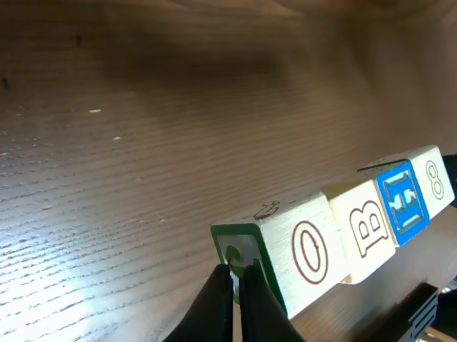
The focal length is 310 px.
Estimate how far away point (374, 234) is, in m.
0.113
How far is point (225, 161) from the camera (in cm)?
21.8
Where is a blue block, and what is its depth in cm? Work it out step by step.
Position in the image: (397, 180)
Edge pixels: (393, 168), (415, 235)
Span in the image = sqrt((415 - 393)^2 + (235 - 168)^2) = 71 px
True span: about 2.9 cm
Distance = focal length * true span / span in the image = 310 * 2.9 / 71 = 12.7 cm
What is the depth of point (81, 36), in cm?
15.1
